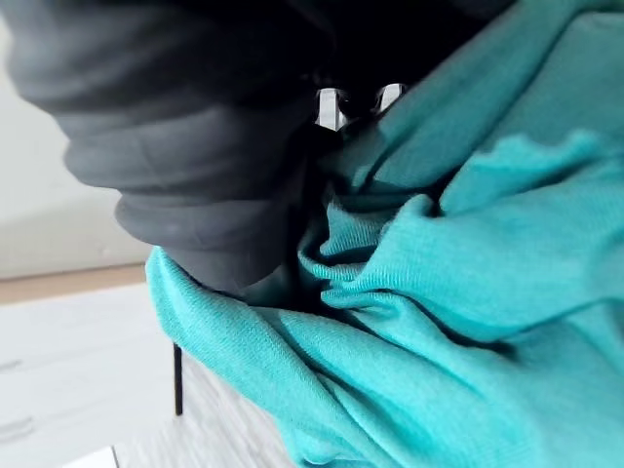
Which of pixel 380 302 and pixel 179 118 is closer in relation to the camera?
pixel 179 118

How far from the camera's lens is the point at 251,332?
0.074 metres

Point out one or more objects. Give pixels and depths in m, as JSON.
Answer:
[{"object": "teal cloth", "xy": [457, 293], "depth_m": 0.061}]

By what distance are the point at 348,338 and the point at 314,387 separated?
0.014m

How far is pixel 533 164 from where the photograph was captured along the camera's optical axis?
0.061 metres

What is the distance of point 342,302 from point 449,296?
0.95 inches

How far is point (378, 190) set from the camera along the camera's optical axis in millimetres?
70

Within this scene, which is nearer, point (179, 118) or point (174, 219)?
point (179, 118)

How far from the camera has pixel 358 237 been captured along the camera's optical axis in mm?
71

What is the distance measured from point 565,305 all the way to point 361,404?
4.8cm

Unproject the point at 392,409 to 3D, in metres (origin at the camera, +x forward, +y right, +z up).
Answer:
(0.068, 0.021, -0.039)

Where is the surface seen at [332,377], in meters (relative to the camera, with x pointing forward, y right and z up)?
(0.072, 0.007, -0.033)

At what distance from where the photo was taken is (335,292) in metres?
0.073

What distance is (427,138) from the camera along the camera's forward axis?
64mm

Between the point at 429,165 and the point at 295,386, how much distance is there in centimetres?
6.1

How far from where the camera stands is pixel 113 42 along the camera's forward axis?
0.037 metres

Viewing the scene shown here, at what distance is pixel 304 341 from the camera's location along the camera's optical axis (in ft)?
0.237

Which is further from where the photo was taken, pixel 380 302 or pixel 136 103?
pixel 380 302
